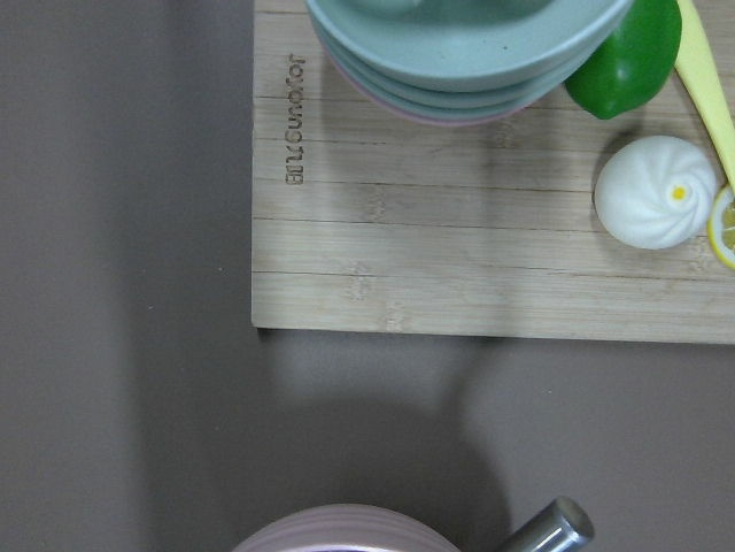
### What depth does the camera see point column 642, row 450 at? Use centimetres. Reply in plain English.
The camera is 33.5 centimetres from point column 642, row 450.

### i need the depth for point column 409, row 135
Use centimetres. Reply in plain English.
Depth: 29.9 centimetres.

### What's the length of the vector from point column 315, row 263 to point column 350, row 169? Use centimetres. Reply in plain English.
Approximately 5.8 centimetres.

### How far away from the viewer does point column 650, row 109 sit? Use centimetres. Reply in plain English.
Roughly 29.8 centimetres.

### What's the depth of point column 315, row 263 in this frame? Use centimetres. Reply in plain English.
Roughly 30.9 centimetres.

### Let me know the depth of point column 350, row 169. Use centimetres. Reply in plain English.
Estimated at 30.2 centimetres.

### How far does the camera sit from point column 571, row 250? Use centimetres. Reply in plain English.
I'd estimate 30.8 centimetres.

